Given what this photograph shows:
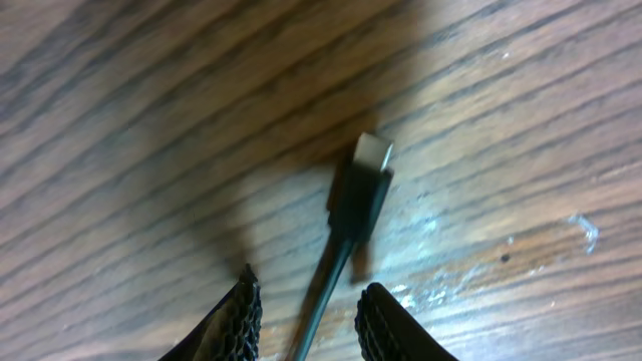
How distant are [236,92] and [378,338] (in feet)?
0.22

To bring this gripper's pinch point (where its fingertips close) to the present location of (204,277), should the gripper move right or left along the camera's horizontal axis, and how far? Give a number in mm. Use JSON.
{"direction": "left", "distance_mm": 34}

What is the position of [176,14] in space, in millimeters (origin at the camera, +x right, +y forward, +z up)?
(-28, 64, 32)

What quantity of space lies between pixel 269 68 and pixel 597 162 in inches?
3.37

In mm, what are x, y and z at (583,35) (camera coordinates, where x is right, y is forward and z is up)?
(56, 68, 30)

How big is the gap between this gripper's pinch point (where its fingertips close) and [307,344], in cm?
3.0

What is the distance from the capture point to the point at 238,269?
97 millimetres

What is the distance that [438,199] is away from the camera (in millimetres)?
87

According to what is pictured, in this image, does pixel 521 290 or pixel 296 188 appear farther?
pixel 521 290

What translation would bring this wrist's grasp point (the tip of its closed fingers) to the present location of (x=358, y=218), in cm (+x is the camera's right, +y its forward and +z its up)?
(1.1, -0.9, 2.5)

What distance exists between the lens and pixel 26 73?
0.224ft

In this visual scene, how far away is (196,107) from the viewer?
7.3 cm

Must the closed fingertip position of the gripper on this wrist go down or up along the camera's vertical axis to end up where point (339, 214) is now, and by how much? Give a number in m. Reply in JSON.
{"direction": "up", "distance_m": 0.026}

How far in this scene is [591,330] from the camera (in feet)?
0.38

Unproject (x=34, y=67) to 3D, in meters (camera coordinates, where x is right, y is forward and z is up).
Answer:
(-0.060, 0.068, 0.023)

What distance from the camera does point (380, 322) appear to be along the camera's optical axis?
7.6cm

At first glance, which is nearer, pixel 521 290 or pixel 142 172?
pixel 142 172

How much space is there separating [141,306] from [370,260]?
0.07 metres

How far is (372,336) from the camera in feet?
0.28

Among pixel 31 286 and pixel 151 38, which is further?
pixel 31 286

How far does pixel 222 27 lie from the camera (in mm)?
65

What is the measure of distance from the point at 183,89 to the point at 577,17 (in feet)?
0.28

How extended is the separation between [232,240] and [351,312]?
0.05m

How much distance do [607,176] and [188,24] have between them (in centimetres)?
10.9

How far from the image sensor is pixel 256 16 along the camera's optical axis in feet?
0.21
